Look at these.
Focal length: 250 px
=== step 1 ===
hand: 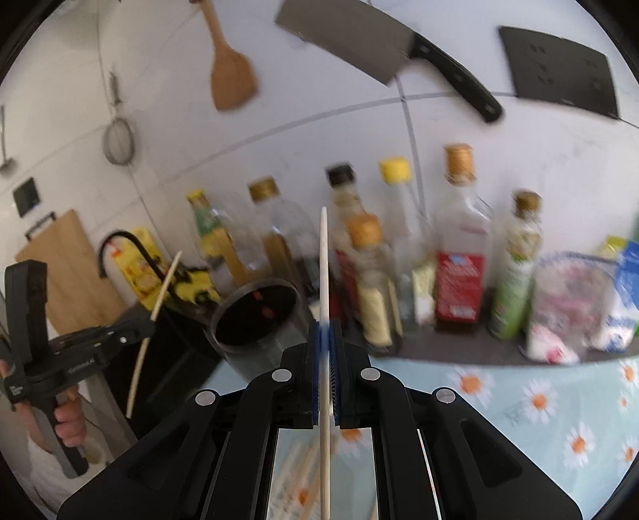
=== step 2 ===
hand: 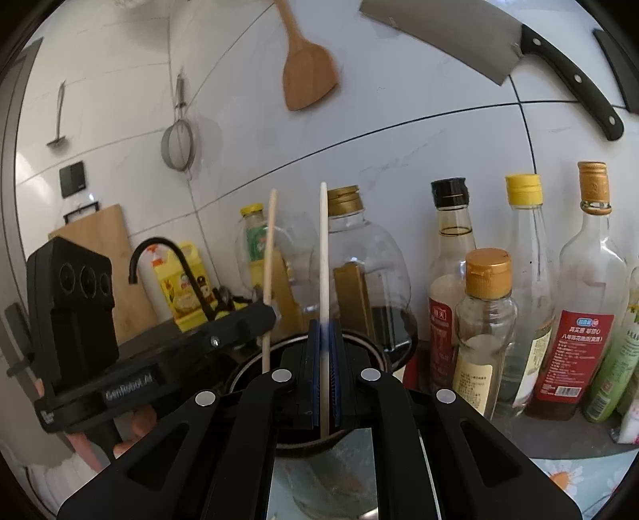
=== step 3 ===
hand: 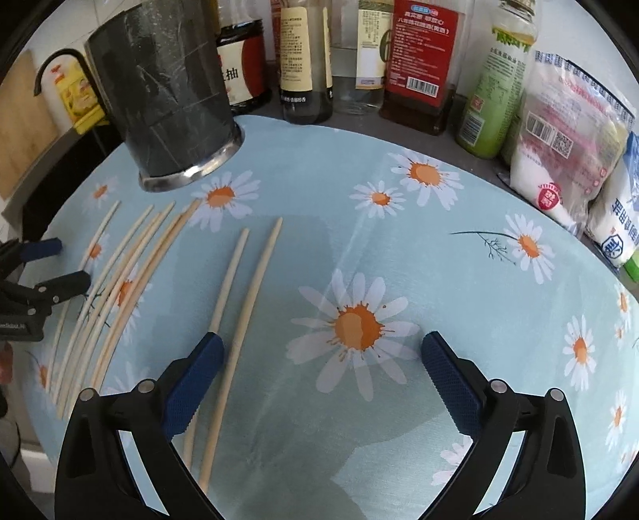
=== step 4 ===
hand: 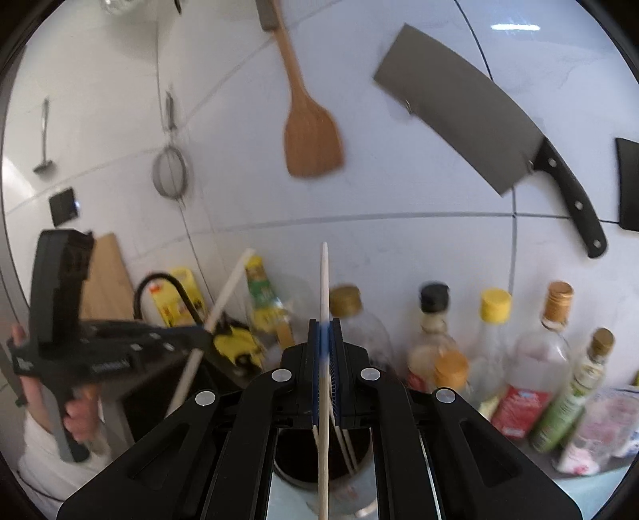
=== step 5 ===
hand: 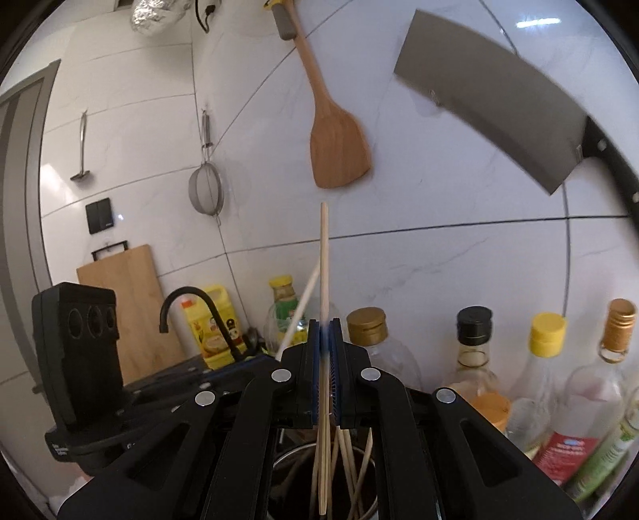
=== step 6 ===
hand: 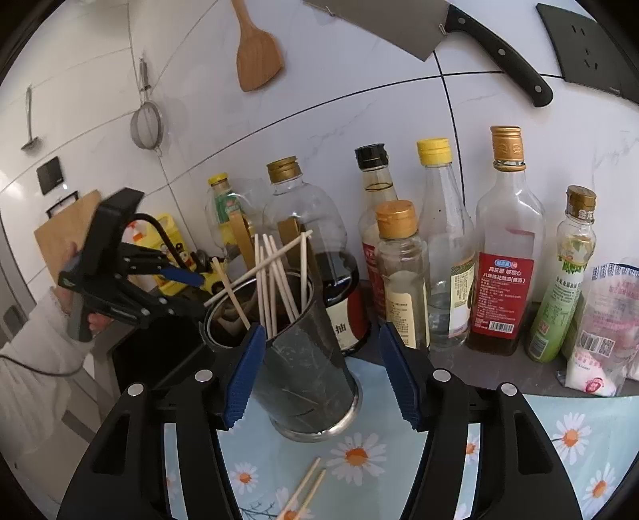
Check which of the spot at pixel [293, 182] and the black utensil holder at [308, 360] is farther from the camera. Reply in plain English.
The spot at pixel [293, 182] is deeper.
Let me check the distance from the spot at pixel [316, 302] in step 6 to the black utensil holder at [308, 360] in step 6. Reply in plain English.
I'd say 45mm.
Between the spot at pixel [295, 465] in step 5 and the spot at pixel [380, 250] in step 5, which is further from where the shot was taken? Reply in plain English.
Farther: the spot at pixel [380, 250] in step 5
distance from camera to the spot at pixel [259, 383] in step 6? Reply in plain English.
I'd estimate 175mm.
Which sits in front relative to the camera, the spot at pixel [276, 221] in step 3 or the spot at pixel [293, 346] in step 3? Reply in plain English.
That would be the spot at pixel [293, 346] in step 3.
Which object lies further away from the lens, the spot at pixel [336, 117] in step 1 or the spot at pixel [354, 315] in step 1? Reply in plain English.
The spot at pixel [354, 315] in step 1, I'd say.
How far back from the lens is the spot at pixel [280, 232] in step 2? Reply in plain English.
The camera is 260mm from the spot at pixel [280, 232] in step 2.
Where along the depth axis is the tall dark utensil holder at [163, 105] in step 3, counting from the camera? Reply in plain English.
That's 120mm.
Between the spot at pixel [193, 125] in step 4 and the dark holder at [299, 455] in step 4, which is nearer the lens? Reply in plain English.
The dark holder at [299, 455] in step 4 sits closer.
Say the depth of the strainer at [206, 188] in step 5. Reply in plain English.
Depth: 579mm.
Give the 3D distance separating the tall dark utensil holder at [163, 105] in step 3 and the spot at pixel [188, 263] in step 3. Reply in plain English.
Roughly 117mm in a straight line.
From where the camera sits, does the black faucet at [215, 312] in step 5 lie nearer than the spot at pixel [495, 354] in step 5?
No
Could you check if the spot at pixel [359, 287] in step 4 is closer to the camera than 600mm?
Yes
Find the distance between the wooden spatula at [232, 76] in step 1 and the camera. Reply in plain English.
Looks like 273mm.
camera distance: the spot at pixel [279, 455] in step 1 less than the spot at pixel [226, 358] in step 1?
No
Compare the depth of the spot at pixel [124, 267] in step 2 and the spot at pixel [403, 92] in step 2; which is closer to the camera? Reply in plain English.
The spot at pixel [403, 92] in step 2.
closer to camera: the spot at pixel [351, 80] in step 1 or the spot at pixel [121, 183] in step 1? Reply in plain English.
the spot at pixel [351, 80] in step 1
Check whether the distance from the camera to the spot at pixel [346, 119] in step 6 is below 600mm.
Yes
